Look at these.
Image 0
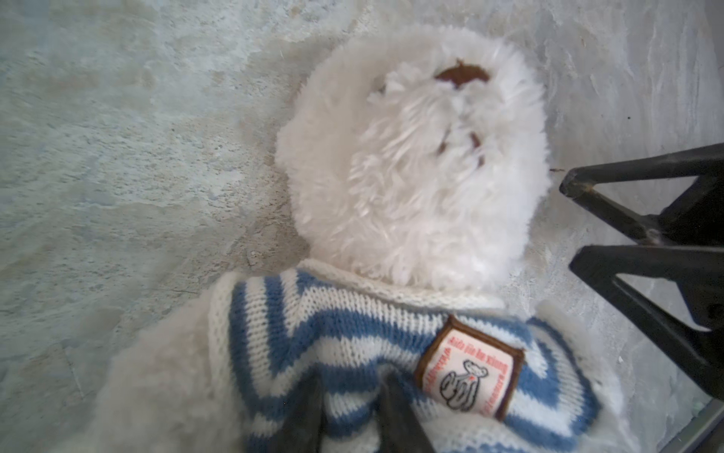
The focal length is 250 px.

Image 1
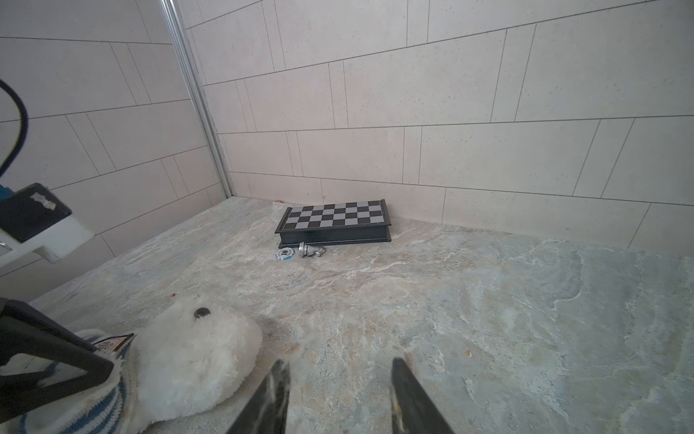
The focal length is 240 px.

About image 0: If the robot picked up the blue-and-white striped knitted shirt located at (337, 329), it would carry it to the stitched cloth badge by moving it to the right in the frame.
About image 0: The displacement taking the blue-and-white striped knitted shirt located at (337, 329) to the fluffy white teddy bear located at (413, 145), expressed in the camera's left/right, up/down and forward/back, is 0.024 m right, 0.055 m up and 0.005 m back.
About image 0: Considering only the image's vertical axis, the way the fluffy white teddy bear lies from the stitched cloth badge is up.
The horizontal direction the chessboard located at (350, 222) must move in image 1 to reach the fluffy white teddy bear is left.
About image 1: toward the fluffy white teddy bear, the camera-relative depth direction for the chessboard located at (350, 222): closer
